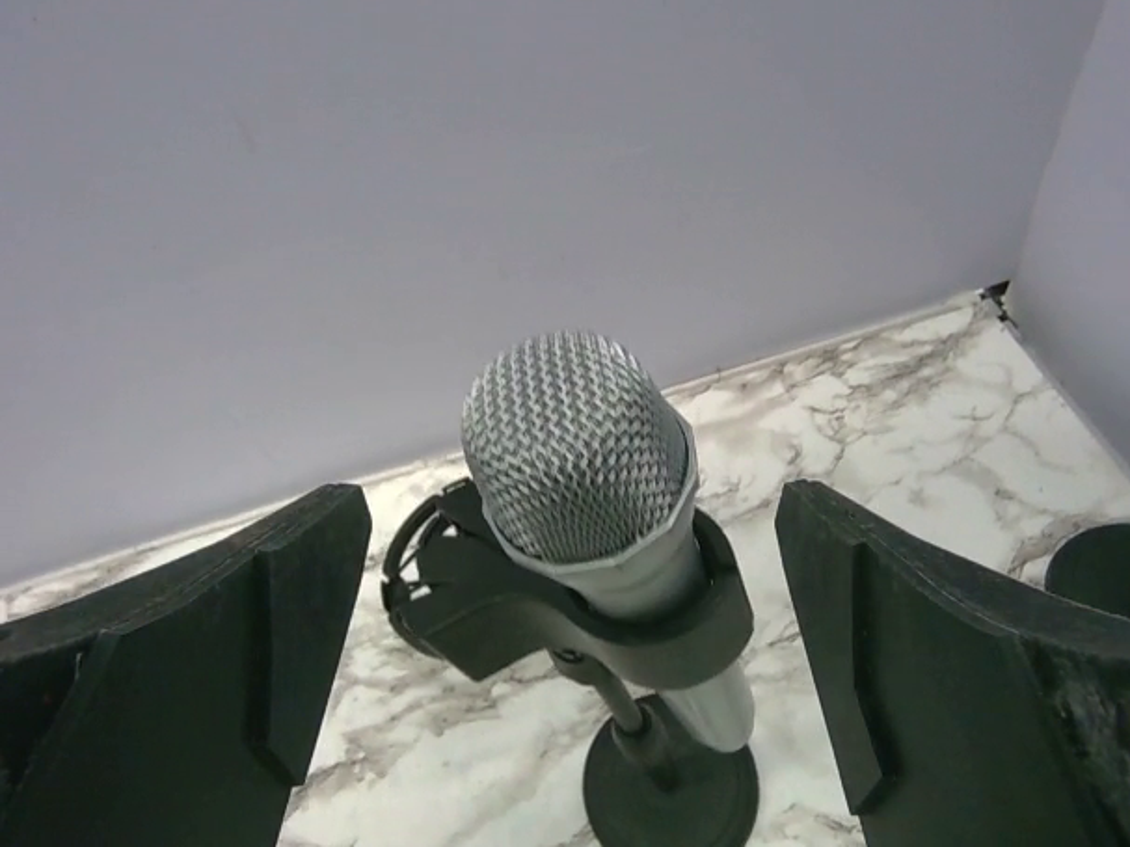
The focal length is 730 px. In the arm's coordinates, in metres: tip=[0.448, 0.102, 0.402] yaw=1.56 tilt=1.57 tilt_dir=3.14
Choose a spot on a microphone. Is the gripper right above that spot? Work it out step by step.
Microphone: at (576, 447)
Spot straight below the gripper: (570, 500)
Error right in the image ≈ 0.004 m
Error up in the image ≈ 0.002 m
Image right, in the arm's axes = (cos(yaw), sin(yaw)) = (cos(1.56), sin(1.56)) = (0.011, 1.000)
Image up, in the arm's axes = (-sin(yaw), cos(yaw)) = (-1.000, 0.011)
Move = error right × image right + error up × image up = 0.004 × (0.011, 1.000) + 0.002 × (-1.000, 0.011) = (-0.002, 0.004) m
Target = tip + move = (0.448, 0.102) + (-0.002, 0.004) = (0.446, 0.106) m
Length of the move = √((-0.002)² + 0.004²) = 0.004 m
Lined up (within 0.02 m)? 0.004 < 0.02, so yes
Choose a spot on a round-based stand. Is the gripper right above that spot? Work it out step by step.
Round-based stand: at (672, 793)
Spot straight below the gripper: (570, 500)
Error right in the image ≈ -0.026 m (as if seen from straight overhead; perspective puts the point's pixel right of the landing spot)
Error up in the image ≈ 0.021 m (as if seen from straight overhead; perspective puts the point's pixel below the landing spot)
Image right, in the arm's axes = (cos(yaw), sin(yaw)) = (cos(1.56), sin(1.56)) = (0.011, 1.000)
Image up, in the arm's axes = (-sin(yaw), cos(yaw)) = (-1.000, 0.011)
Move = error right × image right + error up × image up = -0.026 × (0.011, 1.000) + 0.021 × (-1.000, 0.011) = (-0.021, -0.026) m
Target = tip + move = (0.448, 0.102) + (-0.021, -0.026) = (0.427, 0.076) m
Length of the move = √((-0.021)² + (-0.026)²) = 0.033 m
Lined up (within 0.02 m)? 0.033 ≥ 0.02, so no
